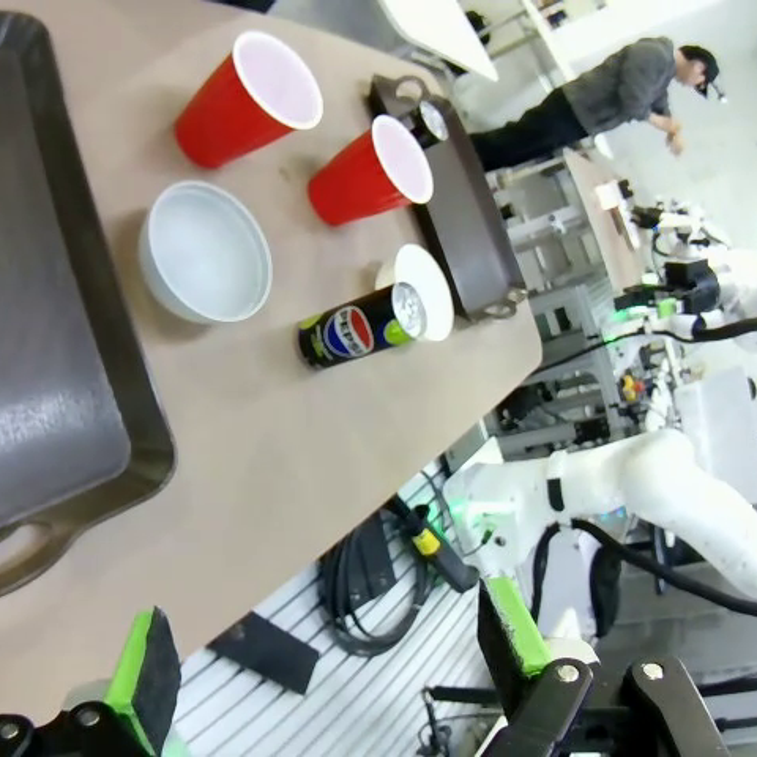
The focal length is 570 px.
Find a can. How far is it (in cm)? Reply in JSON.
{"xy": [384, 319], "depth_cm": 46.0}
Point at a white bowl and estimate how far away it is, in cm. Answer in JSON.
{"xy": [205, 253], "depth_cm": 46.0}
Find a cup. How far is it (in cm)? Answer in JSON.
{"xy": [268, 70], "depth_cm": 45.3}
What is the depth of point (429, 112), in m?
0.605
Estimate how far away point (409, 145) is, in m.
0.563
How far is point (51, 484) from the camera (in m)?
0.333
